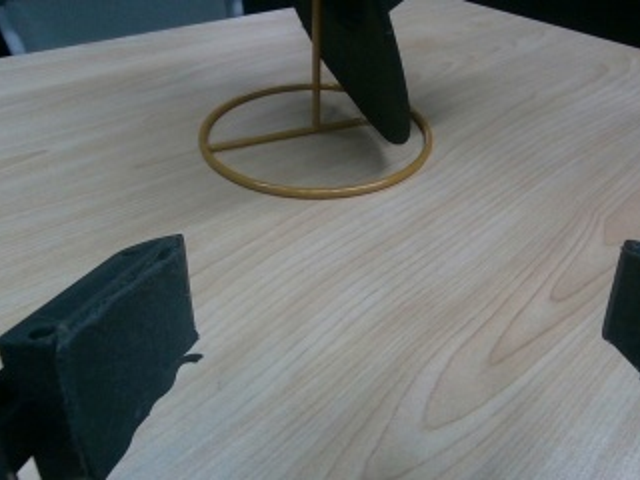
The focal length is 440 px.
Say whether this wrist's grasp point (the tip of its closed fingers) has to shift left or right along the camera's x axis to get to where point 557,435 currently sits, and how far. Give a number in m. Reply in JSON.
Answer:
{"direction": "right", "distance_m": 0.063}

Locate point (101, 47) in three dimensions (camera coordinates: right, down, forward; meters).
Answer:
(-0.213, -0.189, 0.444)

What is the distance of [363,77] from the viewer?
23.9cm

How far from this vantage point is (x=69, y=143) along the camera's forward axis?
300 mm

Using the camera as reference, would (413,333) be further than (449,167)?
No

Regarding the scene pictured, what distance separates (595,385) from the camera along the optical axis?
15.7cm

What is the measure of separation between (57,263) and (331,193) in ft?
0.456

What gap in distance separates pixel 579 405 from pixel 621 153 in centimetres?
21.9

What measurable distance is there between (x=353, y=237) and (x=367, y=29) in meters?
0.104

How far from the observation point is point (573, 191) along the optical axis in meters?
0.253

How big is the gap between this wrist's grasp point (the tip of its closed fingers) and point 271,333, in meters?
0.084

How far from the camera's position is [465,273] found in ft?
0.665

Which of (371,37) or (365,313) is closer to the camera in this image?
(365,313)

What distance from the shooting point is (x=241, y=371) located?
0.550 ft

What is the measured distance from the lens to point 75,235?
229 millimetres

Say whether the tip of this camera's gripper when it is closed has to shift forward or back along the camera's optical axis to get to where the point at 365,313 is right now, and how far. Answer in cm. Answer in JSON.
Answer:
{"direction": "forward", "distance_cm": 7.4}

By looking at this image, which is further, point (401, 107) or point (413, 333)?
point (401, 107)

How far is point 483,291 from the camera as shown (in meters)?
0.194

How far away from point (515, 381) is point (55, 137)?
316 millimetres

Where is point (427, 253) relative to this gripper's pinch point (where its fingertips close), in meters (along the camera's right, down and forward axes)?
(0.034, -0.001, 0.101)

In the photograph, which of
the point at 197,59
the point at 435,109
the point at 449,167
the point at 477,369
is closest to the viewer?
the point at 477,369

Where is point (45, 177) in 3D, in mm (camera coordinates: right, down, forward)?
(-162, -37, 270)

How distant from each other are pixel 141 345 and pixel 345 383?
10.2 cm

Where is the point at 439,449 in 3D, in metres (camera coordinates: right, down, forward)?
(0.040, 0.070, 0.142)

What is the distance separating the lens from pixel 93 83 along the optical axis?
0.376 metres

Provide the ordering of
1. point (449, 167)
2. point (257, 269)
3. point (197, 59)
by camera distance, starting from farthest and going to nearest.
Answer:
point (197, 59) → point (449, 167) → point (257, 269)

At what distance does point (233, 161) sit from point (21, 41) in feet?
5.033
